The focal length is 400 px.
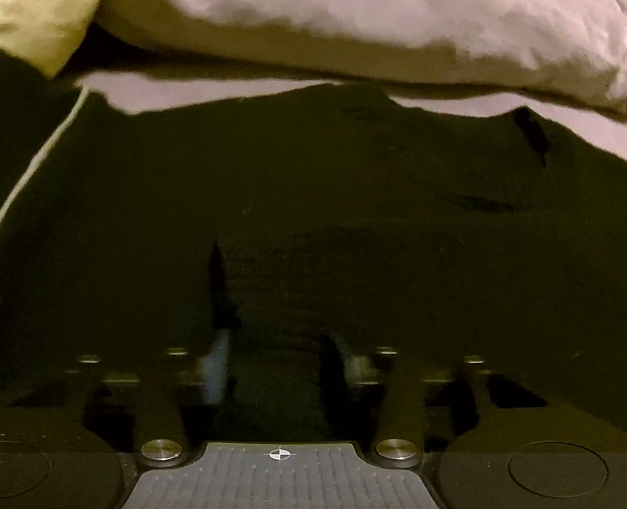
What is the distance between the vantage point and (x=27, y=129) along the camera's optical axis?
0.605ft

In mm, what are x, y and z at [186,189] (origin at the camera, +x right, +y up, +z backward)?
(-68, 35, -203)

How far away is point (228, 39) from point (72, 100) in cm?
16.1

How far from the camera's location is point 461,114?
33.5 cm

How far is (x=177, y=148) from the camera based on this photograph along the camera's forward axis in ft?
0.75

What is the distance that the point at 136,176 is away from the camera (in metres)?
0.21

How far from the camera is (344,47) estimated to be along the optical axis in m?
0.32

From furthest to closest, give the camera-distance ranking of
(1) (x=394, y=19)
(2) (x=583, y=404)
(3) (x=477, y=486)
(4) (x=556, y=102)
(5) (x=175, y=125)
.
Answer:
(4) (x=556, y=102)
(1) (x=394, y=19)
(5) (x=175, y=125)
(2) (x=583, y=404)
(3) (x=477, y=486)

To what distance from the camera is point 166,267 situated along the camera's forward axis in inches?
6.65

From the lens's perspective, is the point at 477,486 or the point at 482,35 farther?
the point at 482,35

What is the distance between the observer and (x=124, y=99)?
0.30 metres

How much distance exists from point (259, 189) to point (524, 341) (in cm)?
15.3

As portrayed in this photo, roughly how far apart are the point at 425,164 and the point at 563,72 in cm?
27.5

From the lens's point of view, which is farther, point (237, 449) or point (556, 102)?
point (556, 102)

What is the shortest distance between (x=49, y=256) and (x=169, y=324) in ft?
0.25

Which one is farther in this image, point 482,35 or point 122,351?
point 482,35

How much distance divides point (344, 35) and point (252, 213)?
0.703 feet

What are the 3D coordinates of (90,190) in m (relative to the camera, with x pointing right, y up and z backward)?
(-0.123, 0.035, -0.194)

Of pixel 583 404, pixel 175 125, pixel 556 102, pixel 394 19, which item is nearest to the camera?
pixel 583 404

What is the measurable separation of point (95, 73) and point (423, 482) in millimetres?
439

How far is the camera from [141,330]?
0.474 feet

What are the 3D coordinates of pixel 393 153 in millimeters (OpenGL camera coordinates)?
(53, 66, -251)

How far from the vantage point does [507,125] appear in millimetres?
304
